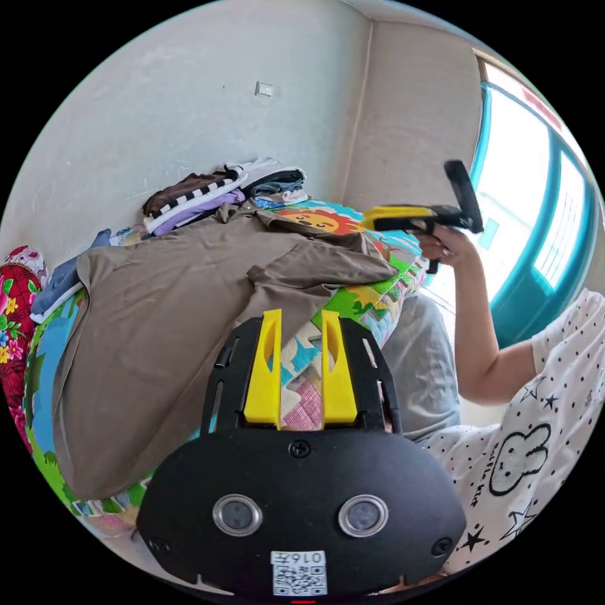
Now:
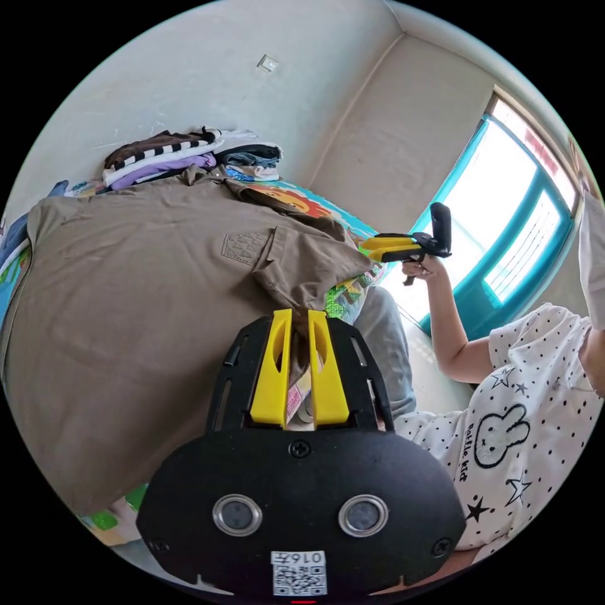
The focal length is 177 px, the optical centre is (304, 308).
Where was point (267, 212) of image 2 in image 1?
[296, 239]
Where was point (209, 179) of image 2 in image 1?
[241, 214]
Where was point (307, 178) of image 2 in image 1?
[337, 191]
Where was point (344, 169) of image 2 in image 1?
[371, 174]
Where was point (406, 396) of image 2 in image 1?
[449, 408]
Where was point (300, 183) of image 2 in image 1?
[331, 198]
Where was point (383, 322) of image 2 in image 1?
[426, 332]
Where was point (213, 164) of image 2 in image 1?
[242, 198]
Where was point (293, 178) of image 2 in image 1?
[323, 193]
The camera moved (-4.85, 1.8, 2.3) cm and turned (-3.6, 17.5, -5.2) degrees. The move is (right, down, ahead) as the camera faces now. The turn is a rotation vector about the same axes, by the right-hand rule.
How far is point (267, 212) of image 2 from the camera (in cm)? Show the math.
Match in image 1: (296, 239)
Lens distortion: too large to triangulate
Depth ≈ 43.4 cm
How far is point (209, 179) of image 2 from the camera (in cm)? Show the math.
Match in image 1: (241, 214)
Lens distortion: too large to triangulate
Depth ≈ 48.2 cm
